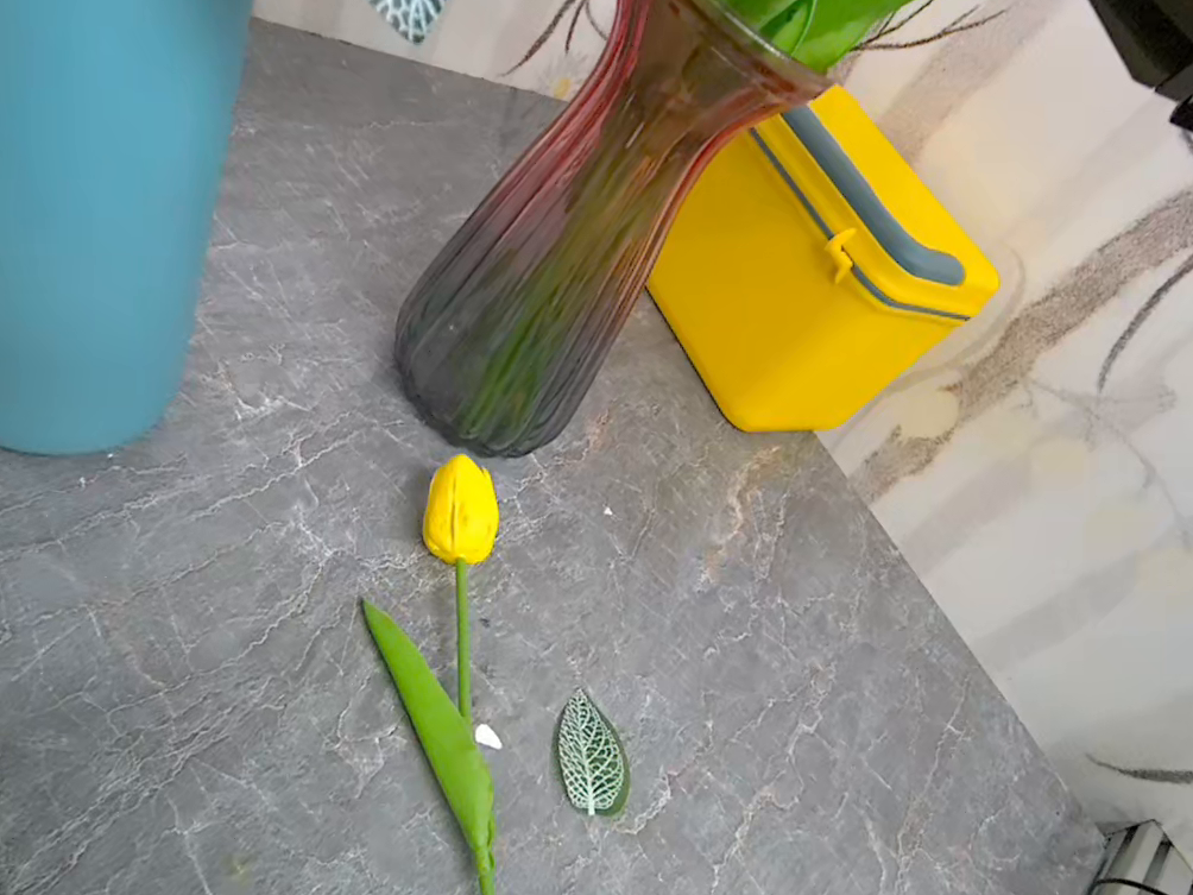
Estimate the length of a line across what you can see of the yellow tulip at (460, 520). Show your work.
True size: about 4.3 cm
Opposite edges: (453, 562), (472, 462)
Apparent size = sqrt((472 - 453)^2 + (562 - 462)^2) = 102 px
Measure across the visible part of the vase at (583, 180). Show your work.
True size: about 20.2 cm
Opposite edges: (411, 402), (722, 2)
Apparent size = sqrt((722 - 411)^2 + (402 - 2)^2) = 507 px
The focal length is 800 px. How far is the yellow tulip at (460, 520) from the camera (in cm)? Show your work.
Depth = focal length * true size / apparent size = 800 * 4.3 / 102 = 33.7 cm
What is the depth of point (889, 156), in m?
0.577
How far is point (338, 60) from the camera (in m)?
0.552
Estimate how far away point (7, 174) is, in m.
0.211
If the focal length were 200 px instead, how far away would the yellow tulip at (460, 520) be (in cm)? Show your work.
Depth = focal length * true size / apparent size = 200 * 4.3 / 102 = 8.4 cm
